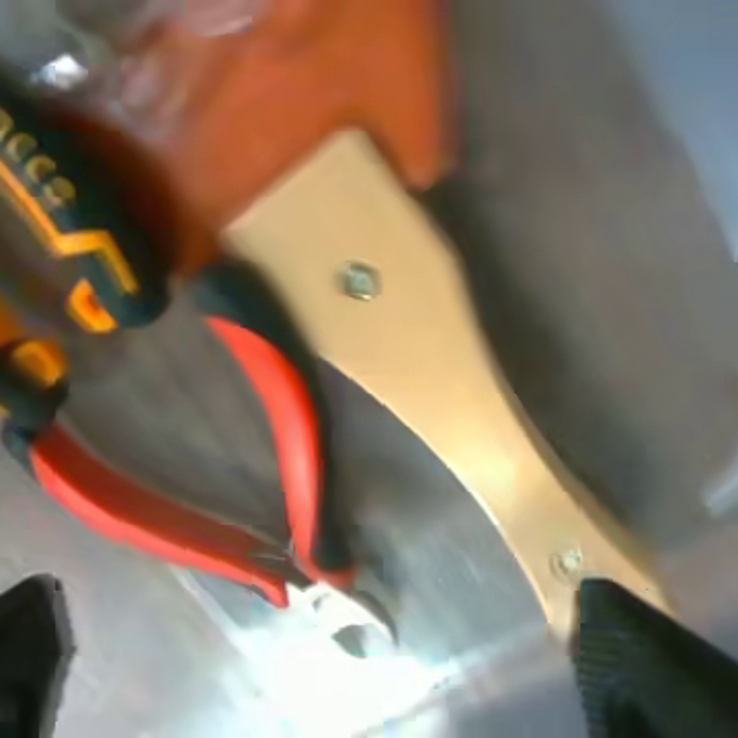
If a loop walks image rows from top to bottom, which of the wooden-handled brush seen at (452,413) or the orange-and-black tool handle seen at (15,167) does it hit first?

The orange-and-black tool handle.

Would it be wrong to deny that the wooden-handled brush seen at (452,413) is to the right of the orange-and-black tool handle seen at (15,167), from the camera's perspective?

Yes.

From the camera's view, would pushing the orange-and-black tool handle seen at (15,167) on its right side make it slide toward the wooden-handled brush seen at (452,413)?

No.

If a level laser beam moves upward across the image from its bottom, which of the orange-and-black tool handle seen at (15,167) or the wooden-handled brush seen at (452,413) does it cross first?

The wooden-handled brush.

